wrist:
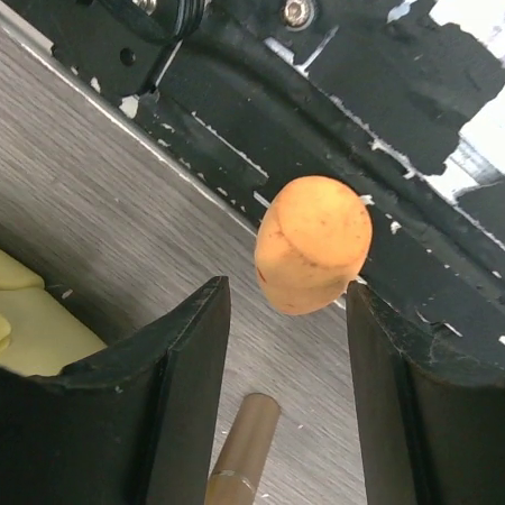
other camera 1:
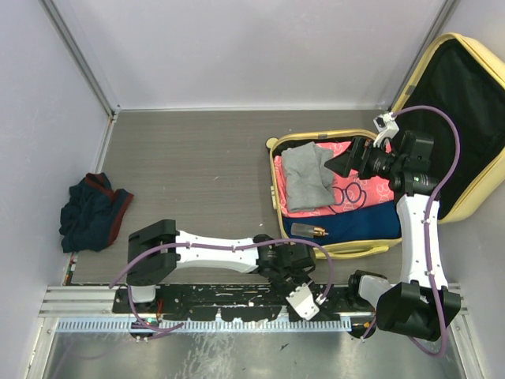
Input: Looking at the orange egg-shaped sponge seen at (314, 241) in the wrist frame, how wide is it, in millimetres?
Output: 39
